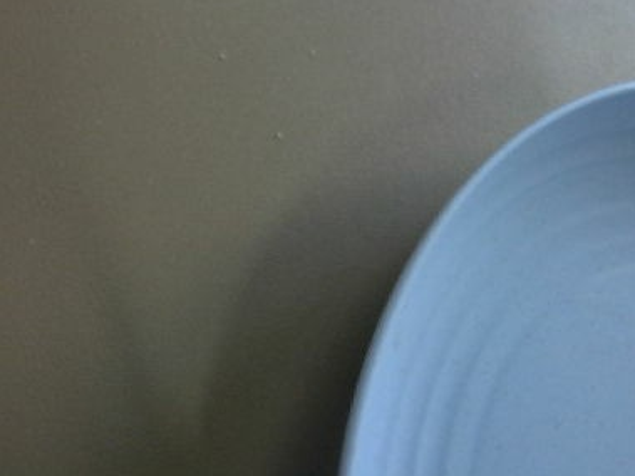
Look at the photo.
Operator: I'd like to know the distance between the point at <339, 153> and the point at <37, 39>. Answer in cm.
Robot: 7.9 cm
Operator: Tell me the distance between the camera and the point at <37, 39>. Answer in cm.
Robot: 17.9 cm
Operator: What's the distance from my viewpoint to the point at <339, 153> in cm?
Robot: 20.4 cm
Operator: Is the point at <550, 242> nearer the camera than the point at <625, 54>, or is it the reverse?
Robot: The point at <550, 242>
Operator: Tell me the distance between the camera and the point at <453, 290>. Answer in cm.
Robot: 18.3 cm
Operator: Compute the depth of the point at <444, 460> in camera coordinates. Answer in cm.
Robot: 18.3 cm
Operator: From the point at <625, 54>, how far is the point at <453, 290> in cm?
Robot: 11.5 cm
